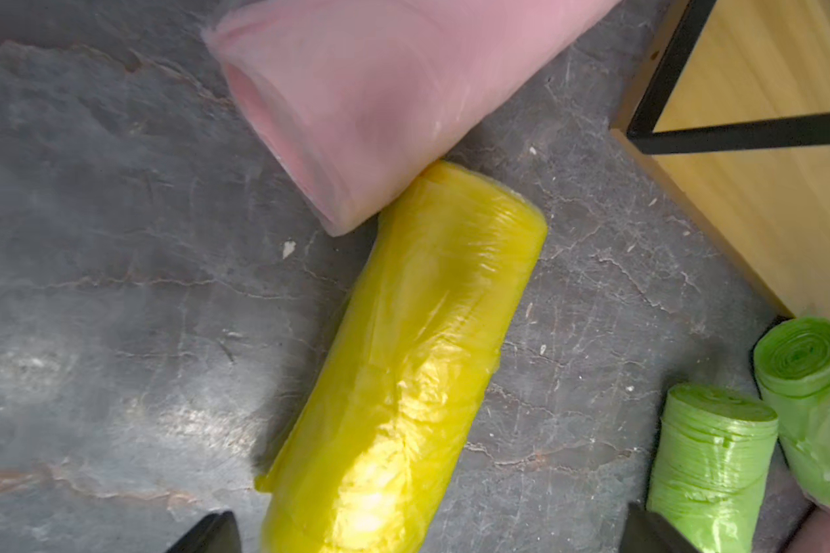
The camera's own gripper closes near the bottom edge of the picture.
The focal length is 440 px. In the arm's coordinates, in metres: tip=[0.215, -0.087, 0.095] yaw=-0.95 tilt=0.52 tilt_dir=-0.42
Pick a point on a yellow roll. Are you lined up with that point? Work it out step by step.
Yellow roll: pixel (402, 389)
Going straight down, the gripper lands at: (362, 444)
Error right in the image ≈ 0.013 m
Error up in the image ≈ 0.015 m
Image right, in the arm's axes = (cos(yaw), sin(yaw)) = (cos(-0.95), sin(-0.95)) = (0.582, -0.813)
Image up, in the arm's axes = (-sin(yaw), cos(yaw)) = (0.813, 0.582)
Move = error right * image right + error up * image up = 0.013 * (0.582, -0.813) + 0.015 * (0.813, 0.582) = (0.020, -0.002) m
Target = tip + move = (0.215, -0.087) + (0.020, -0.002) = (0.235, -0.089) m
Distance to move = sqrt(0.020^2 + (-0.002)^2) = 0.02010 m
Lined up (within 0.02 m)? 0.02010 >= 0.02, so no
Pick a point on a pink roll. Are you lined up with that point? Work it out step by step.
Pink roll: pixel (423, 47)
Going straight down, the gripper lands at: (362, 444)
Error right in the image ≈ 0.018 m
Error up in the image ≈ 0.103 m
Image right, in the arm's axes = (cos(yaw), sin(yaw)) = (cos(-0.95), sin(-0.95)) = (0.582, -0.813)
Image up, in the arm's axes = (-sin(yaw), cos(yaw)) = (0.813, 0.582)
Move = error right * image right + error up * image up = 0.018 * (0.582, -0.813) + 0.103 * (0.813, 0.582) = (0.094, 0.045) m
Target = tip + move = (0.215, -0.087) + (0.094, 0.045) = (0.309, -0.042) m
Distance to move = sqrt(0.094^2 + 0.045^2) = 0.104 m
Lined up (within 0.02 m)? 0.104 >= 0.02, so no
